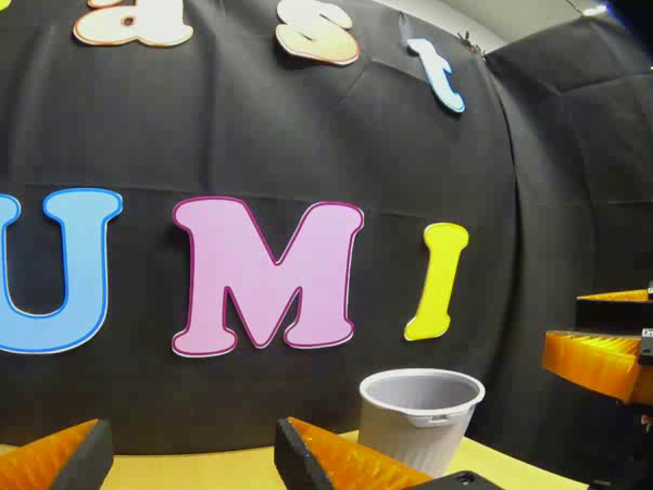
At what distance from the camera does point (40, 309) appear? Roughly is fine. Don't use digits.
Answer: thirty-five centimetres
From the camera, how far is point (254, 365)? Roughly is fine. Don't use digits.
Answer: fifty-three centimetres
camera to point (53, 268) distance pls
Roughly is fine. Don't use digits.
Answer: thirty-six centimetres
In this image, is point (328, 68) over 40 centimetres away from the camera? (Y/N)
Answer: Y
